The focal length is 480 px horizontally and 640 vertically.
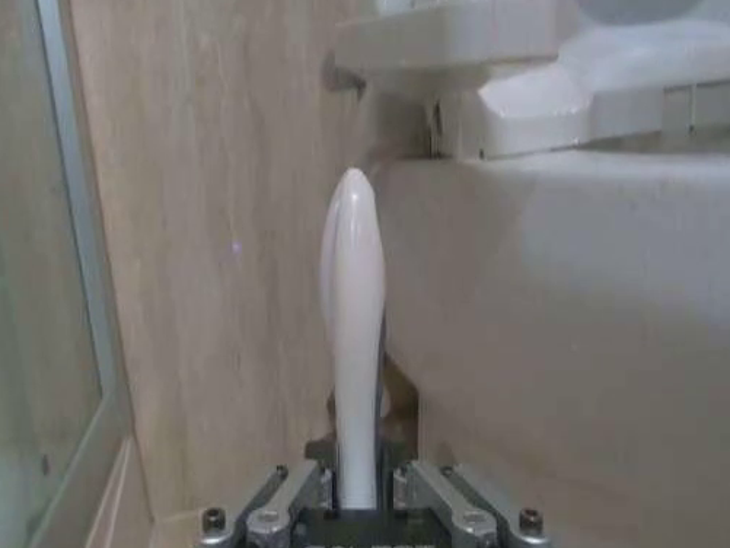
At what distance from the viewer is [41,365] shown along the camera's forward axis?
48.4 cm

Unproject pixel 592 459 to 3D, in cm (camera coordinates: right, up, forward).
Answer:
(14.1, -8.7, 29.5)

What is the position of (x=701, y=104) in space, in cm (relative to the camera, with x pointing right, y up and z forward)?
(29.4, 11.1, 43.1)

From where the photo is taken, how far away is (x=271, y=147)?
0.60 metres

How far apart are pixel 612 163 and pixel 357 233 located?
17.5 cm

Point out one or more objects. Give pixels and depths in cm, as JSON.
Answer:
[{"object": "toilet brush", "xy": [356, 300], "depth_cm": 17.6}]

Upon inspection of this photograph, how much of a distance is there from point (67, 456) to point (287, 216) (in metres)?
0.33

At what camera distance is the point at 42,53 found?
0.50 metres

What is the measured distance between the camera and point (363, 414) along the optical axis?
0.567 ft

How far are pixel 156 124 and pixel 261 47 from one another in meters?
0.15

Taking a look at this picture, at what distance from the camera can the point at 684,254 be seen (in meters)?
0.24

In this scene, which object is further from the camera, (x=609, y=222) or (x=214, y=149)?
(x=214, y=149)

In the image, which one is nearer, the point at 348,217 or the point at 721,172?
the point at 348,217

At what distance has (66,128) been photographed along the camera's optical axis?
0.53 m

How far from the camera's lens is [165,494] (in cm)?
59.0

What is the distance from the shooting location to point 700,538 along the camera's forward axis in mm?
259

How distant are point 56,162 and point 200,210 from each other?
0.16 metres
